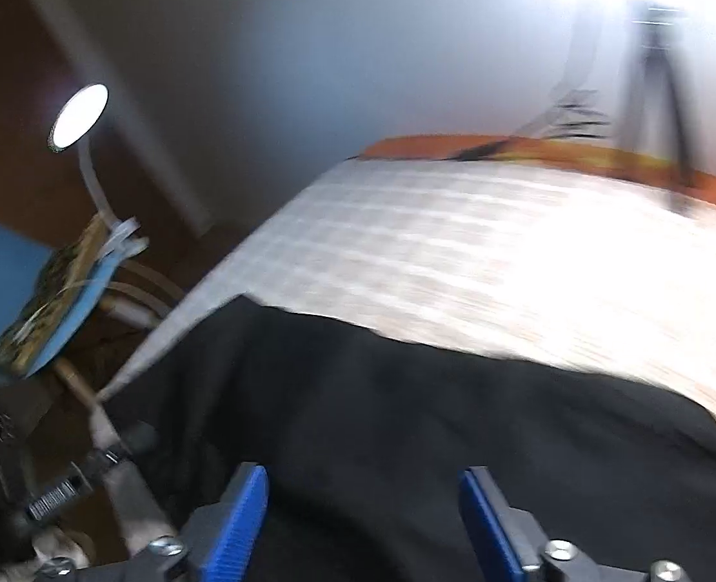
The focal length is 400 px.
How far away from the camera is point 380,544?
0.577 ft

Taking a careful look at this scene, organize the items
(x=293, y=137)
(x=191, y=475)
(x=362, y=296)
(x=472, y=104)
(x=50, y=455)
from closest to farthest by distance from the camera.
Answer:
(x=191, y=475) → (x=362, y=296) → (x=472, y=104) → (x=293, y=137) → (x=50, y=455)

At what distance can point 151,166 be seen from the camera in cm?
159.2

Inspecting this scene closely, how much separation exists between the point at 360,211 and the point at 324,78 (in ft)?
1.055

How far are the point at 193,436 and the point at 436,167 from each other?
39.5cm

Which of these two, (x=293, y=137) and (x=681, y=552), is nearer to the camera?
(x=681, y=552)

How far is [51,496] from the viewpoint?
0.605ft

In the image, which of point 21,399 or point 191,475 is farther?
point 21,399

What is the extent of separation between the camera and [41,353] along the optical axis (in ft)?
1.910

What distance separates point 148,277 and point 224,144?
840mm

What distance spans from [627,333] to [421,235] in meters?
0.208

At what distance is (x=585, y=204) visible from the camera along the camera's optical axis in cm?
31.7

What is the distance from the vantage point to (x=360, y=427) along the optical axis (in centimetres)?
23.6

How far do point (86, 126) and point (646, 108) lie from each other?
2.419ft

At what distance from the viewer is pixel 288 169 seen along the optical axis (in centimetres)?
95.8

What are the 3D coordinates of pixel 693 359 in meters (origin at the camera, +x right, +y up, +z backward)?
(0.201, -0.029, -0.179)

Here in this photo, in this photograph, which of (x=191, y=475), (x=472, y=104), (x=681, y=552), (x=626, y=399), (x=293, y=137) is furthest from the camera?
(x=293, y=137)

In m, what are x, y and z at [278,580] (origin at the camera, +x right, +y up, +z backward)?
(-0.046, -0.158, -0.179)

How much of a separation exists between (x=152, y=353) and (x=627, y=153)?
578 millimetres

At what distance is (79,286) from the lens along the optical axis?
0.665m

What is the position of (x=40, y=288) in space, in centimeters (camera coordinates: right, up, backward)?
(-83.8, 5.4, -83.7)

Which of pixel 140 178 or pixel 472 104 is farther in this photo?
pixel 140 178

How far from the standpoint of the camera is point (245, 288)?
1.467 ft
